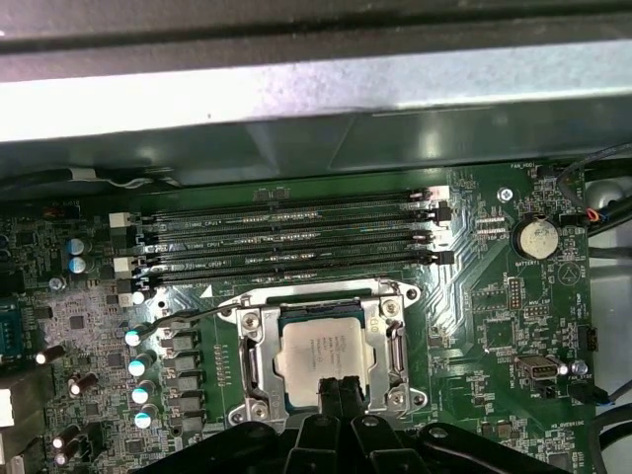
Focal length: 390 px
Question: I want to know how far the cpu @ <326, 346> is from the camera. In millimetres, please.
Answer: 192 millimetres

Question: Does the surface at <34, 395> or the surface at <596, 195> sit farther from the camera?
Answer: The surface at <596, 195>

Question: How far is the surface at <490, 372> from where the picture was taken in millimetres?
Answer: 204 millimetres

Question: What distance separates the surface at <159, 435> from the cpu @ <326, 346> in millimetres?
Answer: 98 millimetres

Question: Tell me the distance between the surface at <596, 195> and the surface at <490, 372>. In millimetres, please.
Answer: 117 millimetres

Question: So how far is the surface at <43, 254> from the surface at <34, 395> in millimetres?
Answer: 67 millimetres

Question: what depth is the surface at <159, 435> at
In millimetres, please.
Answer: 199 millimetres

